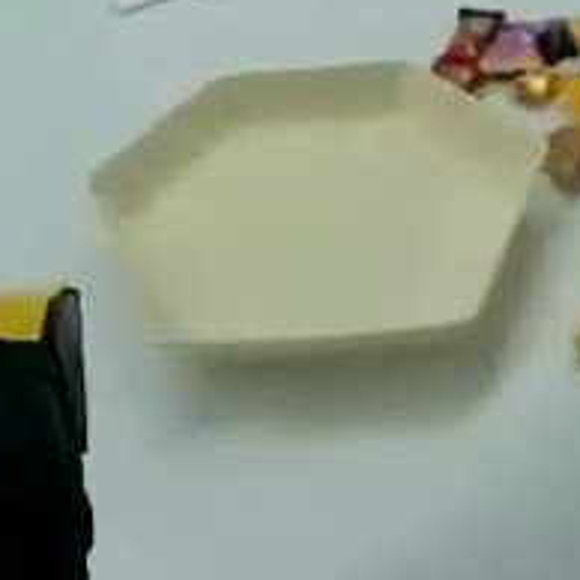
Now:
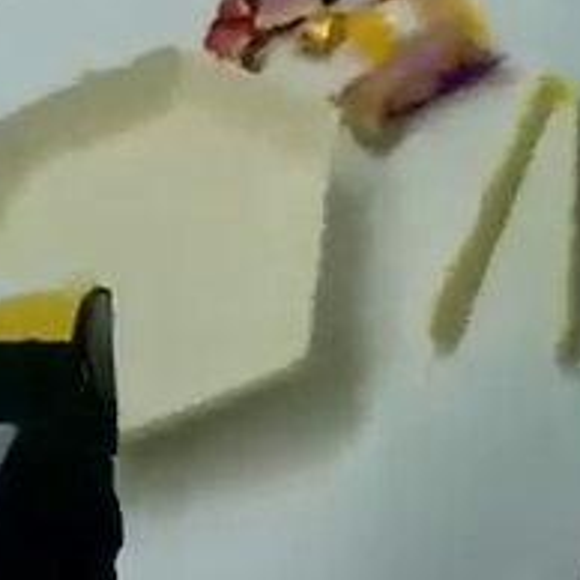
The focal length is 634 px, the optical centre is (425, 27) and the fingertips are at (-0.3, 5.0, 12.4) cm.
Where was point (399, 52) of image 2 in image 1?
out of view
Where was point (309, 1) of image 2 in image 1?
[531, 58]
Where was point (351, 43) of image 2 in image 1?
[563, 99]
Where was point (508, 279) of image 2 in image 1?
out of view
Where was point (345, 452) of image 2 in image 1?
[476, 420]
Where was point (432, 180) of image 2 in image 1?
out of view
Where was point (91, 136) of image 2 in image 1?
[308, 114]
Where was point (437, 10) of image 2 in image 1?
out of view
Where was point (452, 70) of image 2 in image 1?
out of view
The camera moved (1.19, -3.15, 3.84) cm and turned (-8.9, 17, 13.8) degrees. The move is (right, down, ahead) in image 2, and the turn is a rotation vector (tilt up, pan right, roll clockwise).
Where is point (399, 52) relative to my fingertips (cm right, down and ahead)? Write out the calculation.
Match in image 1: out of view, so can't triangulate
Depth: about 32.3 cm
Right of the camera = (x - centre x) * depth / focal length = (399 - 425) * 32.3 / 634 = -1.3 cm
Down from the camera = (y - centre y) * depth / focal length = (52 - 27) * 32.3 / 634 = 1.3 cm
From the fingertips = (right, down, depth) - fingertips = (-1.3, 1.3, 32.3) - (-0.3, 5.0, 12.4) = (-1.0, -3.7, 19.9) cm
Would the fingertips close on that exact spot? no
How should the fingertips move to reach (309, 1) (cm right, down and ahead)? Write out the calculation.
Match in image 1: (531, 58)
Lens distortion: small
With the camera's turn undone = (531, 58) rotated by (8.9, -17, -13.8) degrees = (335, -44)
Parallax in y = -44 - 1 = -45 px
Pixels from centre = -44 - 27 = -71 px
Depth = (focal length * move down - pixels from centre * move ahead) / parallax = (634 * (-3.15) - (-71) * 3.84) / (-45) = (-1997.1 - (-272.64)) / (-45) = -1724.46 / (-45) = 38.3 cm
Right of the camera = (x - centre x) * depth / focal length = (309 - 425) * 38.3 / 634 = -7.0 cm
Down from the camera = (y - centre y) * depth / focal length = (1 - 27) * 38.3 / 634 = -1.6 cm
From the fingertips = (right, down, depth) - fingertips = (-7.0, -1.6, 38.3) - (-0.3, 5.0, 12.4) = (-6.7, -6.6, 25.9) cm
Would the fingertips close on that exact spot? no
